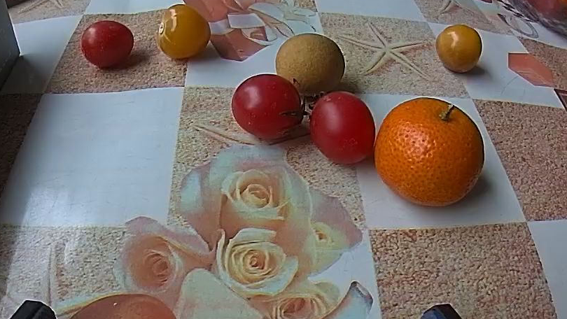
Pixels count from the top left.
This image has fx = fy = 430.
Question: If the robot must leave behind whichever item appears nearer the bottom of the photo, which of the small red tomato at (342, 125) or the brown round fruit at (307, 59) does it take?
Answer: The brown round fruit.

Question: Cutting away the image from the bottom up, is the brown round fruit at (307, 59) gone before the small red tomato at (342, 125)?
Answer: No.

